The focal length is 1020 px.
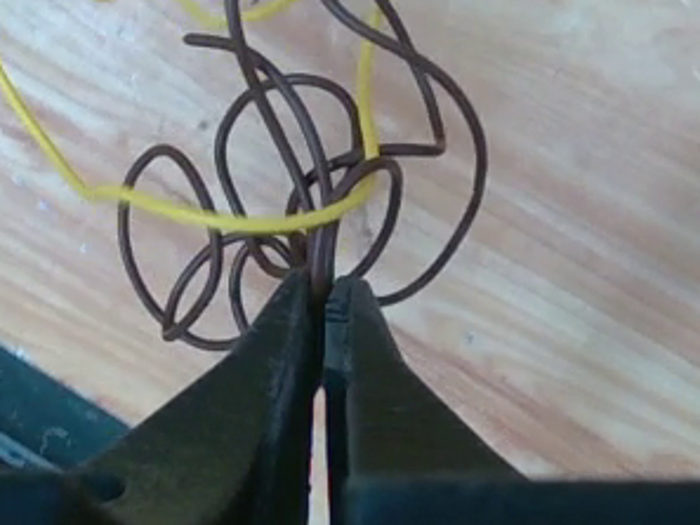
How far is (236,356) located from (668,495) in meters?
0.08

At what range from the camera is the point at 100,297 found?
30.0 centimetres

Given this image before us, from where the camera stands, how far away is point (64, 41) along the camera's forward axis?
0.28 metres

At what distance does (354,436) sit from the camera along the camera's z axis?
0.287ft

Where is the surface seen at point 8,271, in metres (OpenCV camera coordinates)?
(-0.100, 0.002, 0.301)

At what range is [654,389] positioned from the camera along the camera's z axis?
0.29 meters

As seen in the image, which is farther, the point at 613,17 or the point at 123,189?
the point at 123,189

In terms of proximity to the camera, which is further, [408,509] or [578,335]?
[578,335]

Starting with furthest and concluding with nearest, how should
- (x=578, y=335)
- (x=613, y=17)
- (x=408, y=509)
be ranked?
(x=578, y=335) → (x=613, y=17) → (x=408, y=509)

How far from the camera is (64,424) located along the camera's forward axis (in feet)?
1.04

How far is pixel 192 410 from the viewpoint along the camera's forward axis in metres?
0.10

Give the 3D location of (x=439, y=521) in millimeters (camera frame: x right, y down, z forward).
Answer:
(3, 8, 34)

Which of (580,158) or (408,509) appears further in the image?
(580,158)

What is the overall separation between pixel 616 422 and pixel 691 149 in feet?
0.26

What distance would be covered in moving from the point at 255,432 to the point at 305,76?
0.644 ft

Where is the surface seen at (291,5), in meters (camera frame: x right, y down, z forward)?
(-0.016, -0.070, 0.272)

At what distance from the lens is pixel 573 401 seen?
11.45 inches

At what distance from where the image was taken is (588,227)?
0.28 meters

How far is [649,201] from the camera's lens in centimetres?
27.4

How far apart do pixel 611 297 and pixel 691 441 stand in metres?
0.05

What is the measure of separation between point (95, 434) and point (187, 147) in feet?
0.31

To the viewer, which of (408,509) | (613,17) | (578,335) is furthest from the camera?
(578,335)

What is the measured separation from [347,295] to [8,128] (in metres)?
0.19
